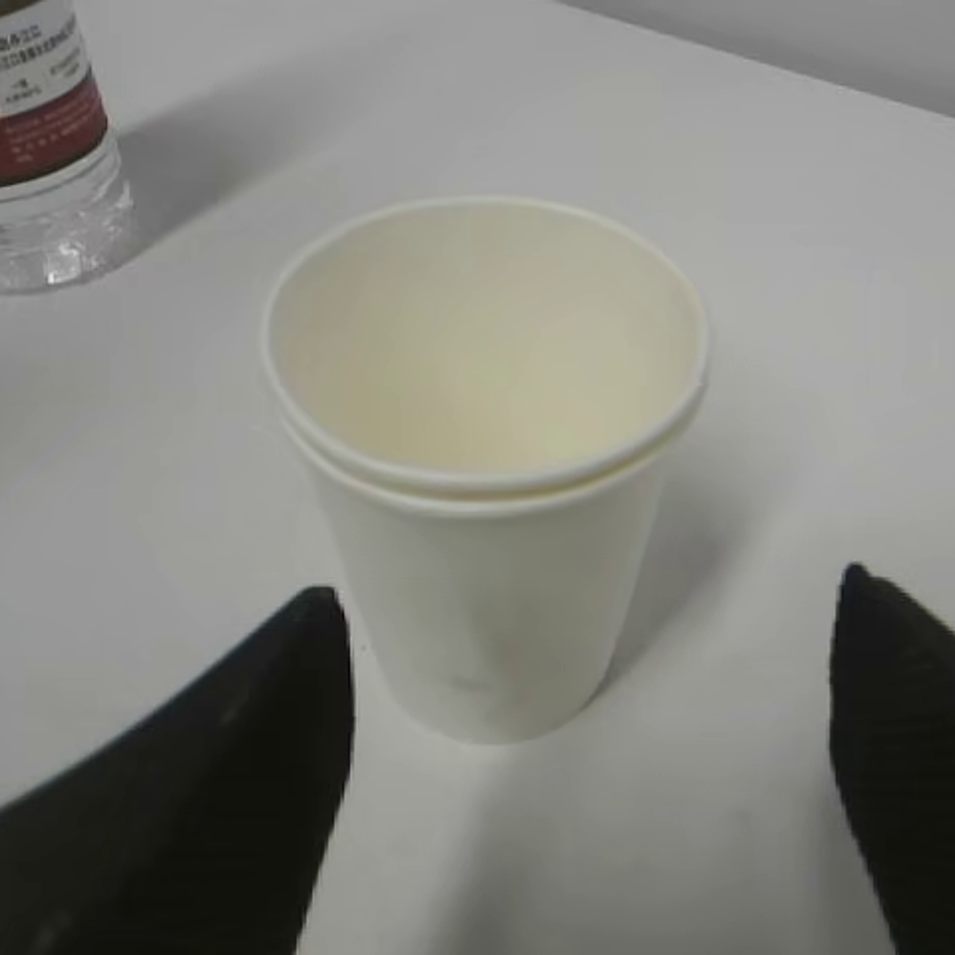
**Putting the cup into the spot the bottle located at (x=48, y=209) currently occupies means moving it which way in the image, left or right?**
left

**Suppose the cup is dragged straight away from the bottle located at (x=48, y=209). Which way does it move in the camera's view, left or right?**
right

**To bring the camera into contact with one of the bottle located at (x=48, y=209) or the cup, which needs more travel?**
the bottle

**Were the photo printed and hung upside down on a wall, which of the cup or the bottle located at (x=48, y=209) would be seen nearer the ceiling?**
the cup

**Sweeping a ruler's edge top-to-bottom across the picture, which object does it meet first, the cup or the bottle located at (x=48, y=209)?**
the bottle

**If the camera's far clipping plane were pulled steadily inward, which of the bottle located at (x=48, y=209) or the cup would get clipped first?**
the bottle

